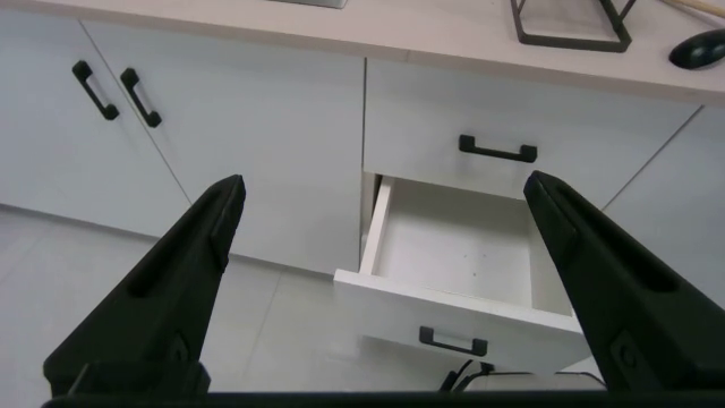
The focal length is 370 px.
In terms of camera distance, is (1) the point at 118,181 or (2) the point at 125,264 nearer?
(1) the point at 118,181

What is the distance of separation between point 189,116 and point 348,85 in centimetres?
27.9

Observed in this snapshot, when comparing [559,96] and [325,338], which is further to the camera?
[325,338]

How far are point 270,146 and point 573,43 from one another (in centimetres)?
43.4

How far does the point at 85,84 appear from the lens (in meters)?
0.562

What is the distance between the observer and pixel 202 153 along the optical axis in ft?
2.143

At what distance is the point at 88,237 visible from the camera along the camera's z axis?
1.110 metres

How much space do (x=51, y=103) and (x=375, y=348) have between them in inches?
32.84

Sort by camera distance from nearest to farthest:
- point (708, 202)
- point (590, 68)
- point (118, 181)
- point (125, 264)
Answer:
1. point (590, 68)
2. point (708, 202)
3. point (118, 181)
4. point (125, 264)

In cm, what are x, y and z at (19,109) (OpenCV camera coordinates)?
(-62.4, -18.4, 67.7)

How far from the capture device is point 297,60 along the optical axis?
18.00 inches

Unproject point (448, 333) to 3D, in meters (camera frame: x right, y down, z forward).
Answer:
(0.129, 0.183, 0.549)

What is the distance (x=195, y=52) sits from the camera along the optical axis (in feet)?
1.589

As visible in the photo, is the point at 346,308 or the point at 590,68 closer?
the point at 590,68

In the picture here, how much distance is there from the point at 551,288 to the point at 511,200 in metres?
0.232

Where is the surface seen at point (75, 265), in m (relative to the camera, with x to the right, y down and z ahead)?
(-0.819, 0.160, 1.058)

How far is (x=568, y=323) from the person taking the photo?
1.526 ft

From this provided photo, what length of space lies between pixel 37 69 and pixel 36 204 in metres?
0.599

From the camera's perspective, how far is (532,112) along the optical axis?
0.447 m

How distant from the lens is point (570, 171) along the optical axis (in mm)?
507

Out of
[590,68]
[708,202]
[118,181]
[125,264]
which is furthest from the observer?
[125,264]

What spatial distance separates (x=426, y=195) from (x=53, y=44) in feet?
2.177

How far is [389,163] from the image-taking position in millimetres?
570
